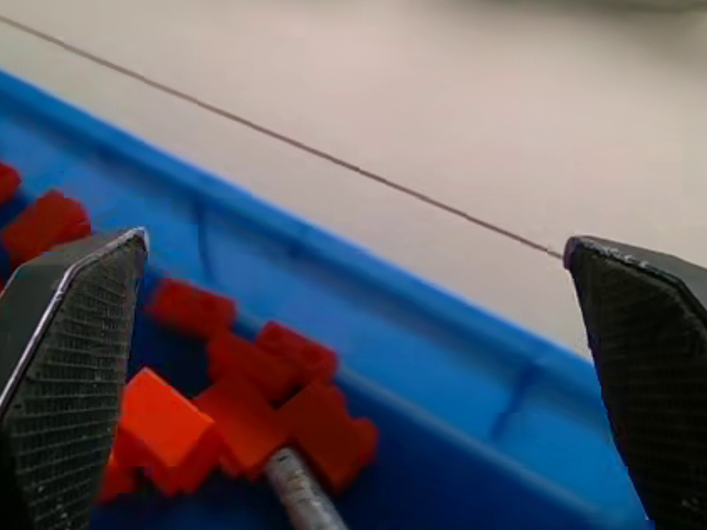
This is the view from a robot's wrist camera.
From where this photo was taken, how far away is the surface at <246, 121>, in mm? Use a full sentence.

The surface at <246, 121> lies at roughly 299 mm from the camera.

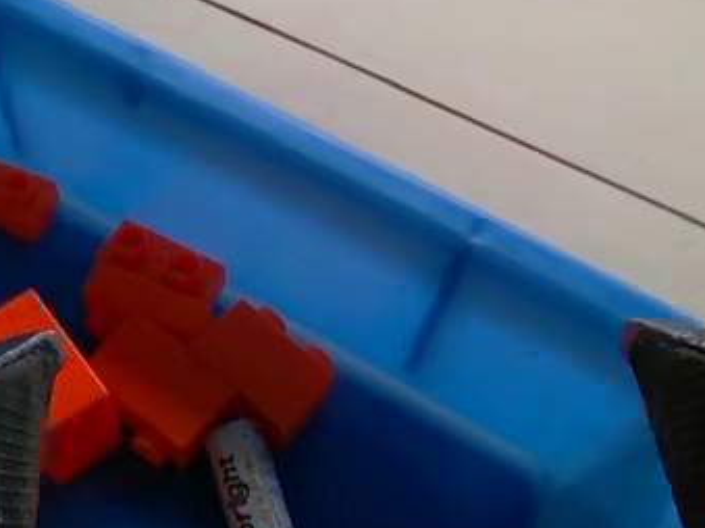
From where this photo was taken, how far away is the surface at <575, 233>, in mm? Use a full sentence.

The surface at <575, 233> lies at roughly 230 mm from the camera.

